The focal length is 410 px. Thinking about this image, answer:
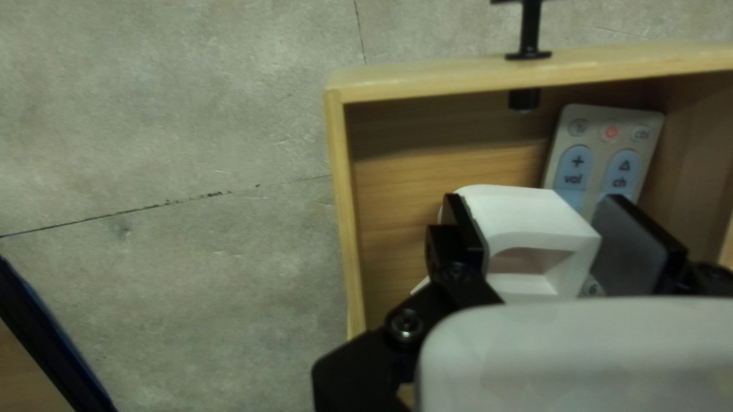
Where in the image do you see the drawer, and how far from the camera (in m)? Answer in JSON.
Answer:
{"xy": [340, 198], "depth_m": 0.147}

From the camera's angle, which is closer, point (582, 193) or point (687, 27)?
point (582, 193)

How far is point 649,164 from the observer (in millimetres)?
197

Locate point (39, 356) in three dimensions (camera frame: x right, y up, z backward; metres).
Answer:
(-0.281, -0.128, -0.350)

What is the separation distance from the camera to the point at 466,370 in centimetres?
7.0

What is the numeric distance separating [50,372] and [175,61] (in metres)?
0.303

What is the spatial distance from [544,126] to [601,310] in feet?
0.465

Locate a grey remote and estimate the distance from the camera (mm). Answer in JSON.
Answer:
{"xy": [607, 141], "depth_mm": 186}

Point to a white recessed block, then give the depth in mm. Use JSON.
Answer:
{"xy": [527, 214], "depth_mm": 162}

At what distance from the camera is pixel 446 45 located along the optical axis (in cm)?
26.3

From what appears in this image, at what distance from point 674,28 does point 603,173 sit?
0.494 feet

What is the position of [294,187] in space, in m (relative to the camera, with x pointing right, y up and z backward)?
(-0.054, 0.014, -0.304)

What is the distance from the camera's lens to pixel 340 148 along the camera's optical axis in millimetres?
138

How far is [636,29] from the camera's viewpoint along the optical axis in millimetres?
263

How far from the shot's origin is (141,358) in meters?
0.379

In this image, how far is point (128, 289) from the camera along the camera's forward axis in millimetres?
342

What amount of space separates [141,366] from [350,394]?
1.238 ft

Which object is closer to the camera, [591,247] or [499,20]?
[591,247]

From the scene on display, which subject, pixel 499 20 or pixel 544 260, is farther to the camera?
pixel 499 20

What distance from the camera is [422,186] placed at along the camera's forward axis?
0.696ft
